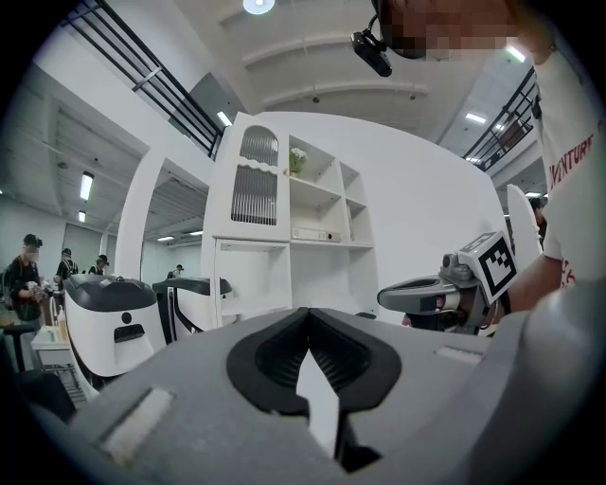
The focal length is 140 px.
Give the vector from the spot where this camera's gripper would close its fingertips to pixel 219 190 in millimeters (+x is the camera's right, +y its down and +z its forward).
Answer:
(-303, -228, 333)

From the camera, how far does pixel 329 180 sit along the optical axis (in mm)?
928

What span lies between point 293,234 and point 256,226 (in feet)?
0.534

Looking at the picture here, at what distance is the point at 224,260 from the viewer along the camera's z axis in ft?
4.684

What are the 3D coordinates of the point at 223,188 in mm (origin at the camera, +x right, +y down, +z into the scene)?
(-283, -185, 455)

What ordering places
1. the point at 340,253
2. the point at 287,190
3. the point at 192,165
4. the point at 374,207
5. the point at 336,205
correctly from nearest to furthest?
the point at 287,190 < the point at 336,205 < the point at 374,207 < the point at 340,253 < the point at 192,165

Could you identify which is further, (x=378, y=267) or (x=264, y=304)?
(x=378, y=267)

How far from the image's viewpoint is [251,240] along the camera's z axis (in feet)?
1.637

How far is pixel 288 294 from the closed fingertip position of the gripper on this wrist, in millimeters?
468

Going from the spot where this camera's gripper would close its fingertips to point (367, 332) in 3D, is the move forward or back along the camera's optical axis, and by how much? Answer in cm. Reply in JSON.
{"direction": "back", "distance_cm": 4.5}

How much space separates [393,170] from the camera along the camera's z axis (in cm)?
110.1

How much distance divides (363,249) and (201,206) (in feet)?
9.321

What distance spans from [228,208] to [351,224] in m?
0.750

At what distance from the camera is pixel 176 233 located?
11.153 feet

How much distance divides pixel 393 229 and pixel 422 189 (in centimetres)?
54.7

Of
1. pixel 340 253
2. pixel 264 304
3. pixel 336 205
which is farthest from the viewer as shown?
pixel 340 253

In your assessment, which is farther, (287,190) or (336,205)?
(336,205)

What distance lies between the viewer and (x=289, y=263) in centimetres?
57.0

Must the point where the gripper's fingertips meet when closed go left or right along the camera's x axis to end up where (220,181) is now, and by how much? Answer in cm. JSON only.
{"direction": "left", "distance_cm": 30.6}

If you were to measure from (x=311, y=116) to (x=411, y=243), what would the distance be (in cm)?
190.8

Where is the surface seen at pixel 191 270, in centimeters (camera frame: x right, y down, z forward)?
(-347.1, 92.5, 373.6)

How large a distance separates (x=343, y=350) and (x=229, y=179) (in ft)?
1.893

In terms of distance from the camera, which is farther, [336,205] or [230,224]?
[336,205]

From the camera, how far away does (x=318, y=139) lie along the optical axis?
1.338 metres

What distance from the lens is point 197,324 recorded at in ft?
2.549

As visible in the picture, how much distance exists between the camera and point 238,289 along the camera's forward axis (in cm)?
131.1

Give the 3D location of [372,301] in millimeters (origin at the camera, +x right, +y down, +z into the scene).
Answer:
(497, 440, 925)
